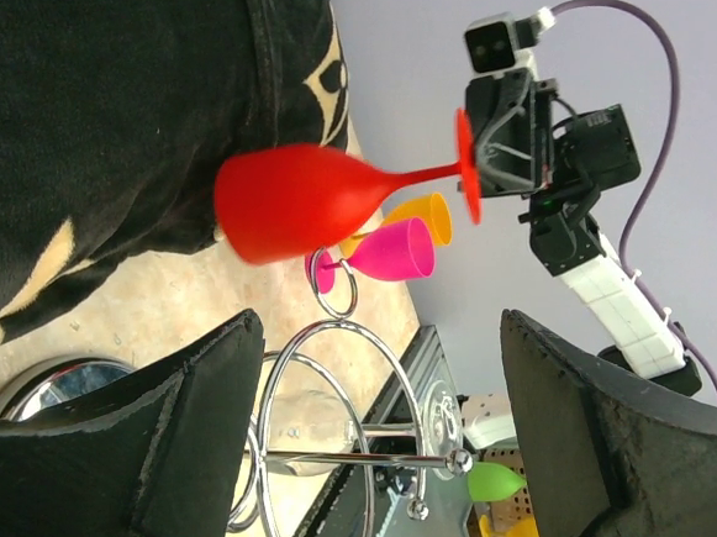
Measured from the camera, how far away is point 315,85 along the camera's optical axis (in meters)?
0.425

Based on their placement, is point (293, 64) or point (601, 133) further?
point (601, 133)

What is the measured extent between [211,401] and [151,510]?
28 mm

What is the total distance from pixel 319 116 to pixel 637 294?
38.5cm

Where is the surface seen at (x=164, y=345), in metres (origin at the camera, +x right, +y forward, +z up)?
(-0.184, 0.468, -0.073)

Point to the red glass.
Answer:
[305,199]

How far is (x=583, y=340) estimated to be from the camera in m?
0.942

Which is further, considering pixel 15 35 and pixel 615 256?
pixel 615 256

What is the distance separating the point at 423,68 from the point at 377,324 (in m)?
0.472

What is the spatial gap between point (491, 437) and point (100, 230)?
60.8 cm

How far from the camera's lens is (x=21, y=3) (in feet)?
0.643

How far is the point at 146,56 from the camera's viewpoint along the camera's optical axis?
251mm

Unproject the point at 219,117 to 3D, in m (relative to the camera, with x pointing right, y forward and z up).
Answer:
(-0.094, 0.326, 0.102)

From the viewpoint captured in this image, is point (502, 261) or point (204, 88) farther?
point (502, 261)

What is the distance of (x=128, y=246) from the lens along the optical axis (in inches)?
14.31

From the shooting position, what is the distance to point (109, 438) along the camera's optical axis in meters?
0.068

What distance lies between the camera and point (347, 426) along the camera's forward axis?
15.27 inches

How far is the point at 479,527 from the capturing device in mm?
1053
